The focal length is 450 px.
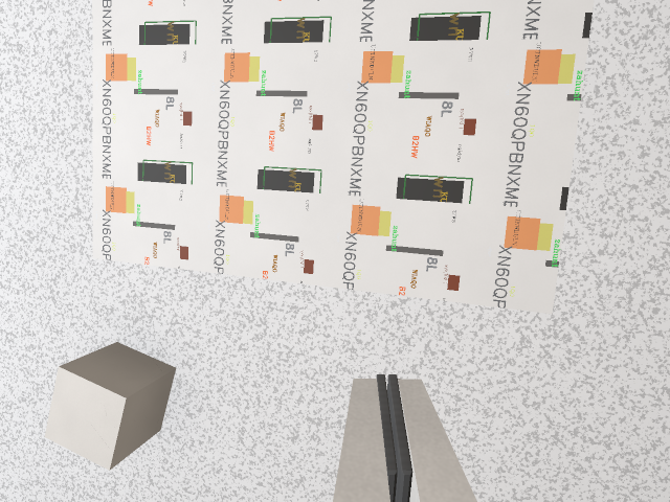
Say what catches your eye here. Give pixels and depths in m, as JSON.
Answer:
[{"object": "cube", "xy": [109, 403], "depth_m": 0.264}]

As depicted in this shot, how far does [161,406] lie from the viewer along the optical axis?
30.6cm

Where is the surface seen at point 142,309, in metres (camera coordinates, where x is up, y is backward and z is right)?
(-0.040, -0.309, -0.132)

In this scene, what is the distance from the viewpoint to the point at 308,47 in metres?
0.261

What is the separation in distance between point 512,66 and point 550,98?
2.6cm

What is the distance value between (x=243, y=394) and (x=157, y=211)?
0.438ft

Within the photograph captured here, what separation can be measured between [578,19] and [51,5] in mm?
324

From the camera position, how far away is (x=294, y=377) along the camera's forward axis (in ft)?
0.938

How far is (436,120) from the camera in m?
0.247

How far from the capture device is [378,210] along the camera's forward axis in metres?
0.261

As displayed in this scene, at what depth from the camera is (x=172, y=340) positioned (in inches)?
12.04

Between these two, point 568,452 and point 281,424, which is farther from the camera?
point 281,424

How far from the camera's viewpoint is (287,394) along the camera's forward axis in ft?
0.946

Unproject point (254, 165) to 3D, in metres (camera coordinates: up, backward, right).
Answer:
(0.053, -0.277, -0.049)

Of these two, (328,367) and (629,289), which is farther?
(328,367)

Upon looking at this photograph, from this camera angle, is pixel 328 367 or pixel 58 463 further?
pixel 58 463

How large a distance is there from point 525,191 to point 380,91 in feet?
0.316

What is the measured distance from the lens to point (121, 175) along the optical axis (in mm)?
301
